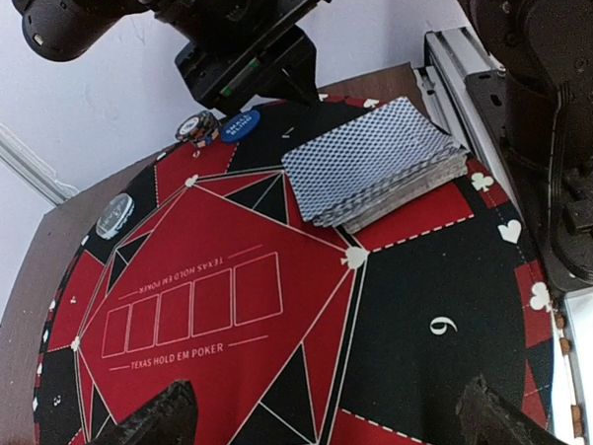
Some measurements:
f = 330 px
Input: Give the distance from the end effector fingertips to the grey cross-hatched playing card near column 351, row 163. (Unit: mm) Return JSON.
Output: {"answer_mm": 152}
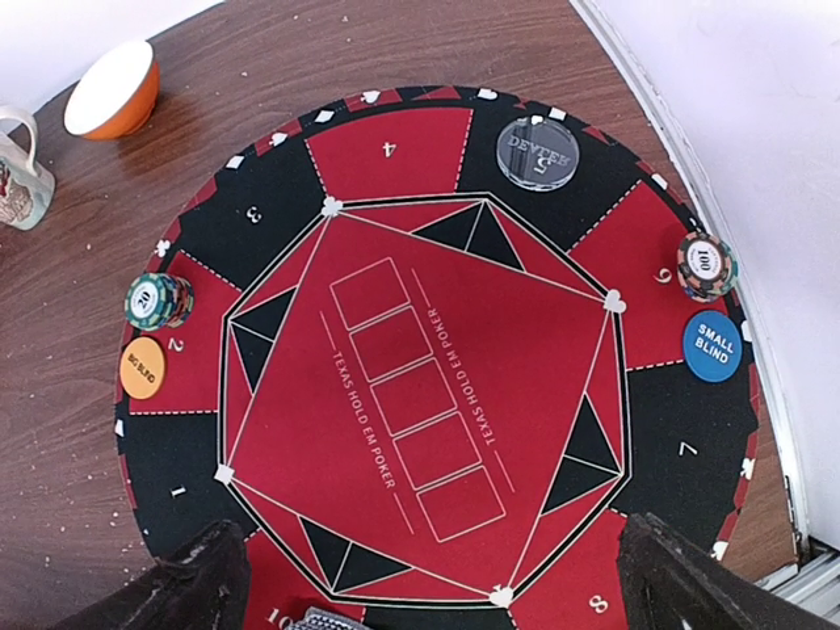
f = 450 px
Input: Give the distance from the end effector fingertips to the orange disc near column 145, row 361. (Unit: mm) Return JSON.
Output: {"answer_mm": 302}
